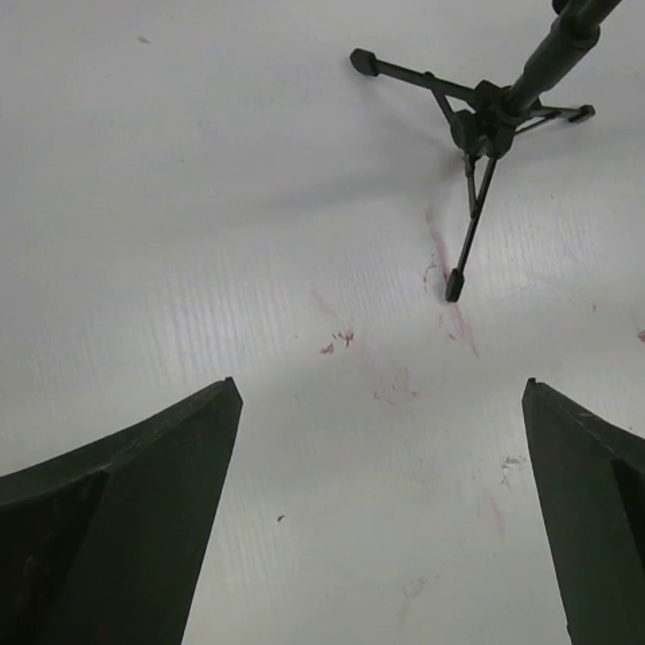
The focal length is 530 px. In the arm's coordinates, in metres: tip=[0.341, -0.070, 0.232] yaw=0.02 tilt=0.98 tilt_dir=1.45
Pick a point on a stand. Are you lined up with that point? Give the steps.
Stand: pixel (508, 113)
Spot straight below the gripper: (331, 384)
Gap right in the picture ≈ 0.091 m
Gap up in the picture ≈ 0.150 m
Picture right, in the arm's axes = (cos(yaw), sin(yaw)) = (cos(0.02), sin(0.02)) = (1.000, 0.020)
Picture up, in the arm's axes = (-sin(yaw), cos(yaw)) = (-0.020, 1.000)
Move = gap right × picture right + gap up × picture up = 0.091 × (1.000, 0.020) + 0.150 × (-0.020, 1.000) = (0.088, 0.152) m
Target = tip + move = (0.341, -0.070) + (0.088, 0.152) = (0.429, 0.082) m
Distance to move = √(0.088² + 0.152²) = 0.176 m
Lined up (within 0.02 m)? 0.176 ≥ 0.02, so no
